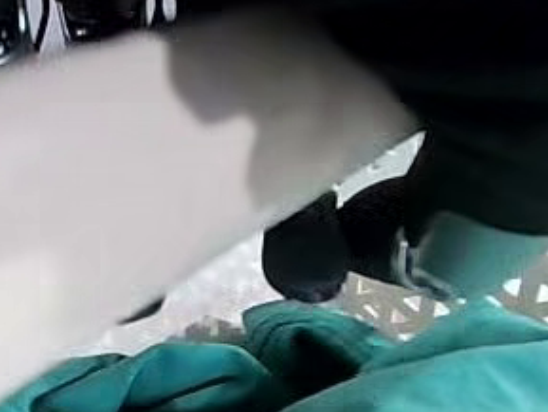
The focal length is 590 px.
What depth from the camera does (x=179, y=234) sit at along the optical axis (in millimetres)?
67

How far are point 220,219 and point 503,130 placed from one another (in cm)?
3.4

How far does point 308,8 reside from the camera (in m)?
0.069

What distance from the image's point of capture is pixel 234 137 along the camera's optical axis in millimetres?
71

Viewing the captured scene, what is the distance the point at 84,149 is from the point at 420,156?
5.1 cm

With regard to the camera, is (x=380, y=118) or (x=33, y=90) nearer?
(x=33, y=90)

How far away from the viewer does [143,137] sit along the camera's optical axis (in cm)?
6.3

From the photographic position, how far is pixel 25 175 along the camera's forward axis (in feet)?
0.181

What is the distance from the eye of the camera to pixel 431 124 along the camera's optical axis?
80mm

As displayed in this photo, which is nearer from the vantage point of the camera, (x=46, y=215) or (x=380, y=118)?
(x=46, y=215)

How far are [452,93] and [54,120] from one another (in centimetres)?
4.4

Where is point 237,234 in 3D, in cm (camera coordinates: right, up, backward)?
(-0.5, -0.4, -7.4)

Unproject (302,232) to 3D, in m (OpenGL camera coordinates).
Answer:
(0.004, -0.005, -0.101)

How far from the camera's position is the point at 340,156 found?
8.2 cm

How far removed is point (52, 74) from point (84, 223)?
0.051ft

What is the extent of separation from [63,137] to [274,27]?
0.099 feet

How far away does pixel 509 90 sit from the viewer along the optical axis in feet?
0.222

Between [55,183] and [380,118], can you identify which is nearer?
[55,183]

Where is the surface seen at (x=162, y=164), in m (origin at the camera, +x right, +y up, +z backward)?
(-0.012, 0.005, -0.065)

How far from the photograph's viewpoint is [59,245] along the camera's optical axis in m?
0.058
